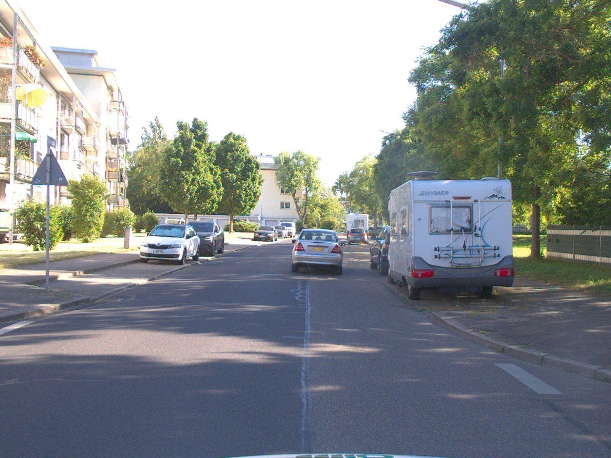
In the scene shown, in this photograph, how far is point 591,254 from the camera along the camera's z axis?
25.2 meters

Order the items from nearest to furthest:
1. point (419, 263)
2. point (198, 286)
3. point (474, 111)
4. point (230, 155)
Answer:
point (419, 263) → point (198, 286) → point (474, 111) → point (230, 155)

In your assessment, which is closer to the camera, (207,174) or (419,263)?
(419,263)

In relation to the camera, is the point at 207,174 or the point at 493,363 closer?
the point at 493,363

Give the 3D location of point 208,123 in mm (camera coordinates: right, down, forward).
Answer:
(-10239, -10666, 65269)

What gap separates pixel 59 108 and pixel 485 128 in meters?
49.3

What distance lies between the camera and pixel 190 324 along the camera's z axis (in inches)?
366

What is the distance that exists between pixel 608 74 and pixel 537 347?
9646mm

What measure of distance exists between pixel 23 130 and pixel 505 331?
3230 cm

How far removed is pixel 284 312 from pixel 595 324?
5.15m

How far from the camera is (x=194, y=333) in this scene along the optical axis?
8570 mm

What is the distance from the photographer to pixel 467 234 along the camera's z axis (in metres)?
13.3

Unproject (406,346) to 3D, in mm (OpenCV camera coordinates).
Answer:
(1363, 1508, 8270)

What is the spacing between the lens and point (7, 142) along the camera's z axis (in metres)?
32.7

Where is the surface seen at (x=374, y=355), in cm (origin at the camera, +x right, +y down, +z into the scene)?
(85, 147, 753)

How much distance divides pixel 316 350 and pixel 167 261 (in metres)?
17.8

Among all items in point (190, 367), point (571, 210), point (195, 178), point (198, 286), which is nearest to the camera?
point (190, 367)

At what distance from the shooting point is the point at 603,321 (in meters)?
9.95

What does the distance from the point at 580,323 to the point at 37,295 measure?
1015 cm

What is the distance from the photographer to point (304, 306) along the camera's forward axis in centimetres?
1188

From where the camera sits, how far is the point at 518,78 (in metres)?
14.4

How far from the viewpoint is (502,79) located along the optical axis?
16.6 meters
